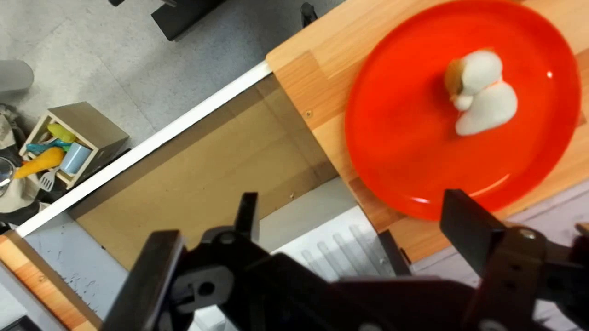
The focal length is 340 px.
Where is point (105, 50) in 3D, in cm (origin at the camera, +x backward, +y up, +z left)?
(-83.4, 28.6, 46.7)

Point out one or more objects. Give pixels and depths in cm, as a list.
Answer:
- toy (492,106): 24.7 cm

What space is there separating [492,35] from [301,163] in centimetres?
22.8

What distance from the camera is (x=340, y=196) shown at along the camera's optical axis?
0.357 metres

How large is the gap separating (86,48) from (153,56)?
0.168m

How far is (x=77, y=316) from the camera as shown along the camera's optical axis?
0.371 metres

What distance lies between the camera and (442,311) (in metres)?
0.085

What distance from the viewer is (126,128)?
0.890 metres

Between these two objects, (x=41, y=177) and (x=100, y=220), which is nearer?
(x=100, y=220)

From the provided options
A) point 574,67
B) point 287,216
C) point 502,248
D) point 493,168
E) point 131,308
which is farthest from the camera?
point 287,216

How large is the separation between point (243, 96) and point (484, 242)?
0.296m

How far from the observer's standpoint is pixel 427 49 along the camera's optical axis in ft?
0.900

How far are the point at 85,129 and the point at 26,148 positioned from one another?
0.131 metres

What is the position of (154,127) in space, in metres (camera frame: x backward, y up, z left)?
(-0.885, 0.101, 0.365)

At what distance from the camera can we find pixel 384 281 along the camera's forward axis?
0.097 meters

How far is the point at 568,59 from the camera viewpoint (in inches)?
10.06

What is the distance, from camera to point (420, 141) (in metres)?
0.298

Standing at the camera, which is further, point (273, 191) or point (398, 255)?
point (273, 191)
